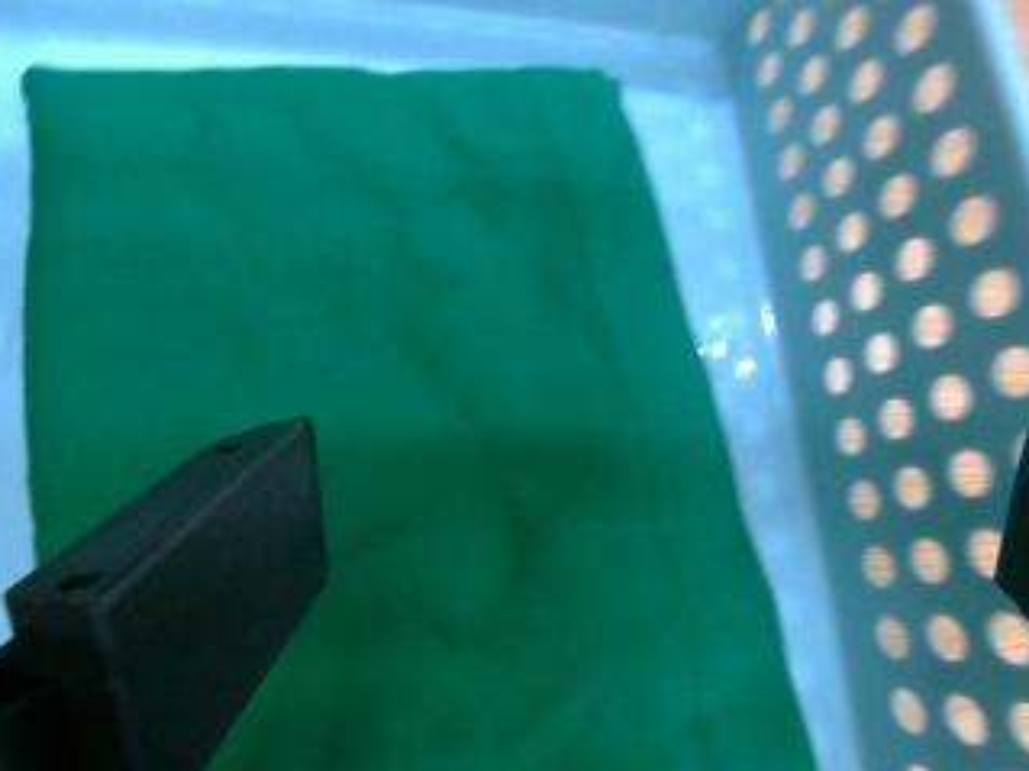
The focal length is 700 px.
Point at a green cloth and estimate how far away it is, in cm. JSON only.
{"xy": [356, 250], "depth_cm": 14.5}
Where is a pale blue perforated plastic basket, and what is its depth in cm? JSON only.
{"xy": [904, 333], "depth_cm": 14.9}
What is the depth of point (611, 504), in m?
0.140
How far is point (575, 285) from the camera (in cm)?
15.4
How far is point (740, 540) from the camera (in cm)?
14.3
